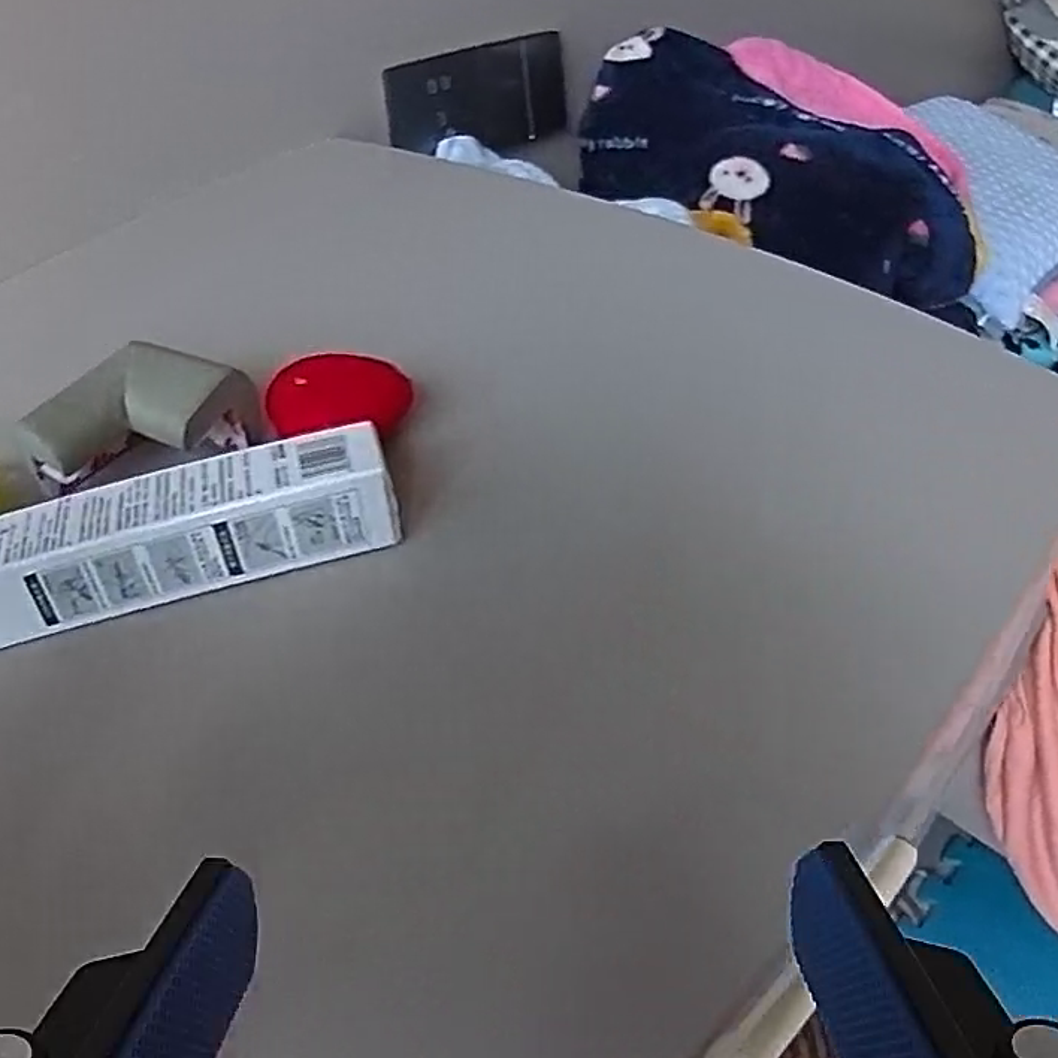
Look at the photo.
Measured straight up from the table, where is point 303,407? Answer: 0.021m
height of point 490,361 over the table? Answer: 0.000m
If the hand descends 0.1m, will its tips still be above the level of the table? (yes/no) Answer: no
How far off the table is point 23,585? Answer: 0.020m
